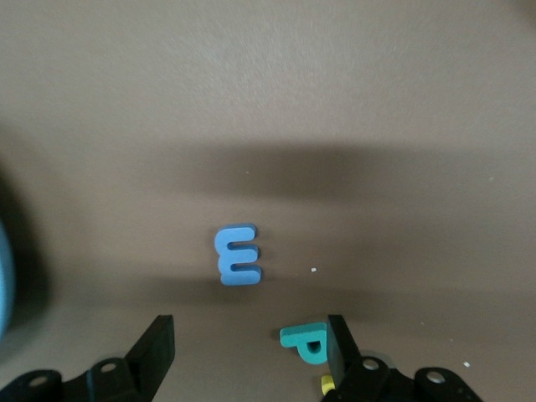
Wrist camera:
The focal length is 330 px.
gripper line to the blue plate at (x=6, y=257), vertical (wrist cam) - up: 1.3 inches
the blue plate at (x=6, y=257) L/R of the fingertips - left
forward gripper travel left to the blue plate at (x=6, y=257) - 0.6 inches
